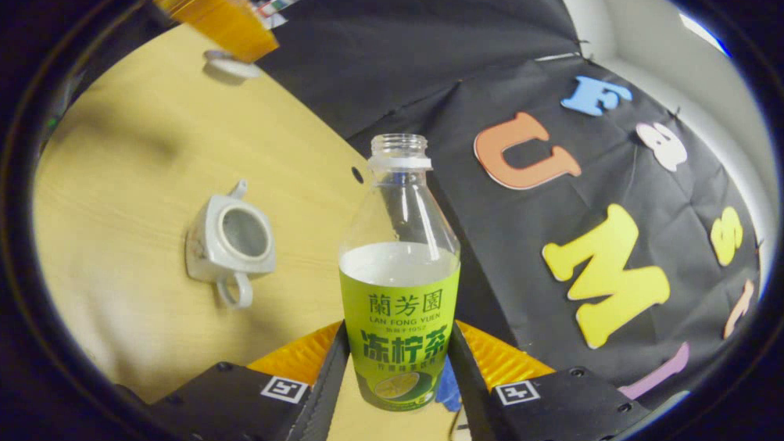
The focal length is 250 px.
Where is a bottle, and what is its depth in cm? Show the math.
Pixel: (399, 250)
Opposite edges: (340, 272), (459, 272)
Size in pixels = 459 - 340 = 119 px
Physical size ~ 5.2 cm
Distance = focal length * physical size / size in pixels = 250 * 5.2 / 119 = 10.9 cm
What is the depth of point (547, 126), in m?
0.752
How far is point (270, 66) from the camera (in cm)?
77.0
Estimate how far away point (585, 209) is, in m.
0.576
